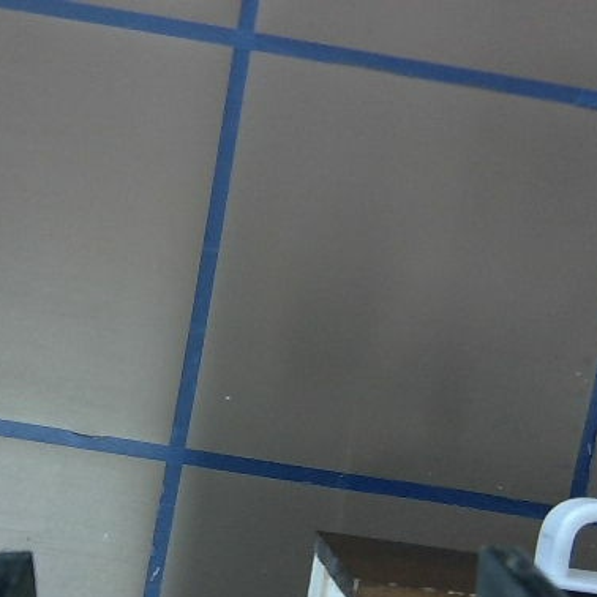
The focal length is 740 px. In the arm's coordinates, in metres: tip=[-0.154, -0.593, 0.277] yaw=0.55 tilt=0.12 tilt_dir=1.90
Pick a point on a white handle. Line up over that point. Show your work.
White handle: pixel (578, 512)
Spot straight below the gripper: (222, 402)
Gap right in the image ≈ 0.132 m
Gap up in the image ≈ -0.026 m
Image right, in the arm's axes = (cos(yaw), sin(yaw)) = (cos(0.55), sin(0.55)) = (0.853, 0.523)
Image up, in the arm's axes = (-sin(yaw), cos(yaw)) = (-0.523, 0.853)
Move = gap right × image right + gap up × image up = 0.132 × (0.853, 0.523) + (-0.026) × (-0.523, 0.853) = (0.126, 0.047) m
Target = tip + move = (-0.154, -0.593) + (0.126, 0.047) = (-0.028, -0.546) m
Length of the move = √(0.126² + 0.047²) = 0.134 m
Lined up before the move (within 0.02 m)? 0.134 ≥ 0.02, so no
